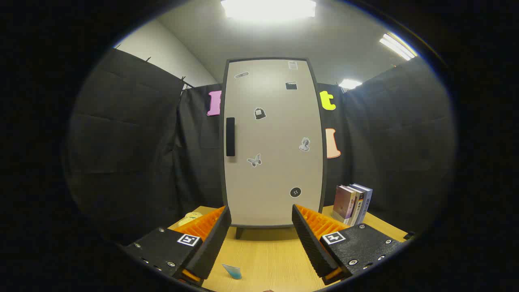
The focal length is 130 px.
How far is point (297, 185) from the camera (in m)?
0.41
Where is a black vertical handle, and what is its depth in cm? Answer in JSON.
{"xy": [230, 136], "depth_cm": 41.5}
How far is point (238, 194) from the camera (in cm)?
41.8
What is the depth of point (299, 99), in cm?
41.9
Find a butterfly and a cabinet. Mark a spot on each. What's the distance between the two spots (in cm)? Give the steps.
Butterfly: at (254, 160), depth: about 42.1 cm
Cabinet: at (272, 142), depth: about 42.1 cm
Gap in the image plane: about 8.9 cm
Depth gap = 42.1 - 42.1 = 0.0 cm
Total distance = sqrt(gap in the image plane^2 + depth gap^2) = sqrt(8.9^2 + 0.0^2) = 8.9 cm
